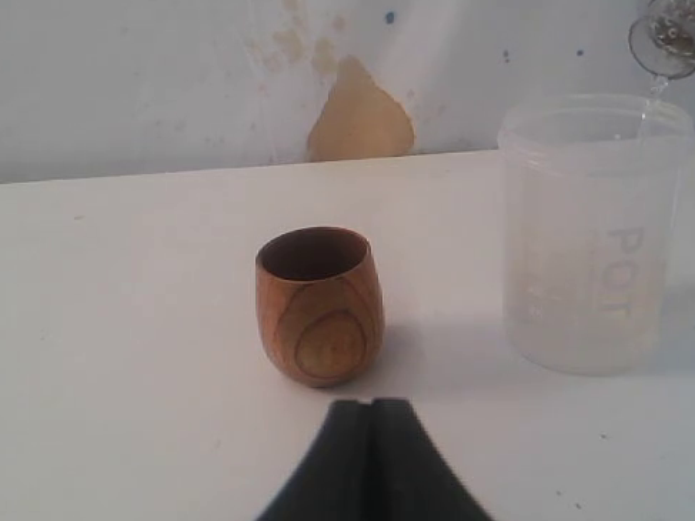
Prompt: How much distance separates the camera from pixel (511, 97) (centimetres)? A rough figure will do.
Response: 71 centimetres from the camera.

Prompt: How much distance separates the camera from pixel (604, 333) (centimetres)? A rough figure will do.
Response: 39 centimetres from the camera.

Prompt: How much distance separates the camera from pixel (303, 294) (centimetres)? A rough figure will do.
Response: 37 centimetres from the camera.

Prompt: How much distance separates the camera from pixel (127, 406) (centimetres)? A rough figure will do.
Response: 41 centimetres from the camera.

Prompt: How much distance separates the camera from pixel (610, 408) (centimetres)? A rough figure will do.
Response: 38 centimetres from the camera.

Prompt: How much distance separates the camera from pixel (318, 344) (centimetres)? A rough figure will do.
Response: 38 centimetres from the camera.

